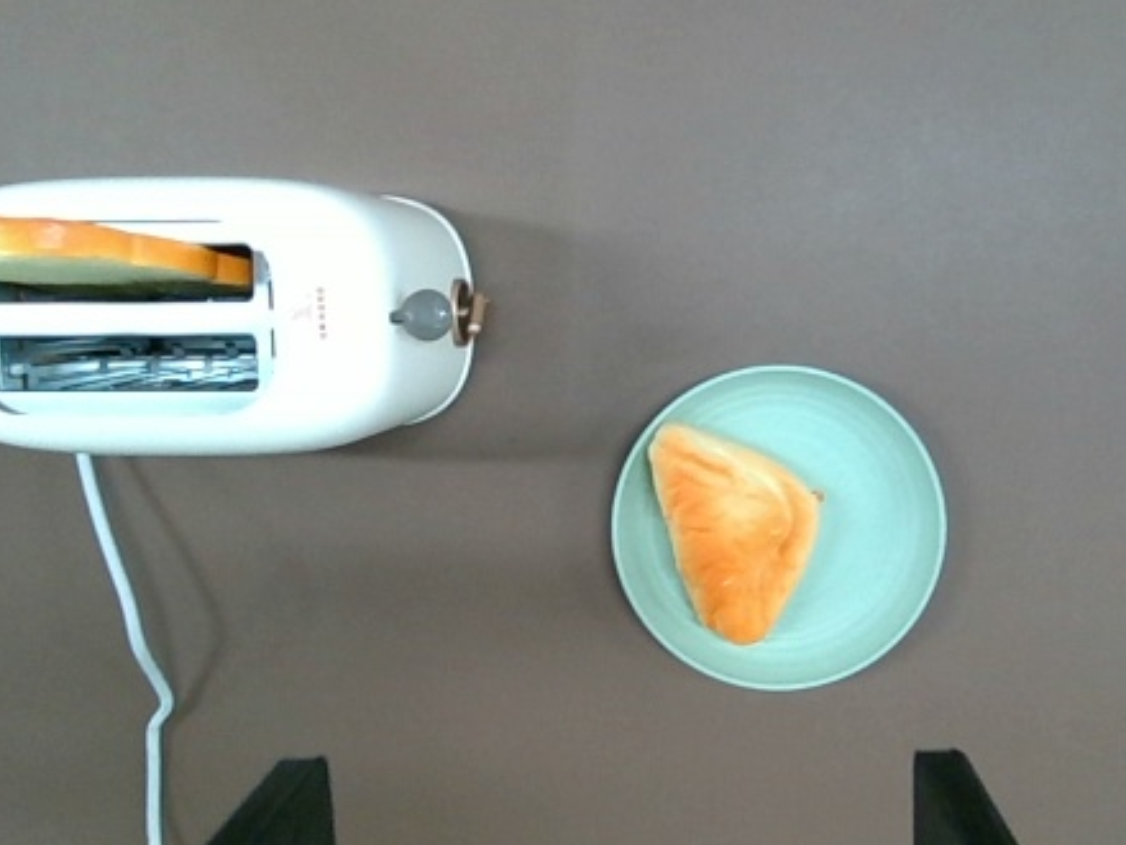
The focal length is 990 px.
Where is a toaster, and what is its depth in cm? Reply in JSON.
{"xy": [344, 341], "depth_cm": 44.4}
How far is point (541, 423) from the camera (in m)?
0.610
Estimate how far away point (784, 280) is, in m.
0.593
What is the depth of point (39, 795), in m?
0.654
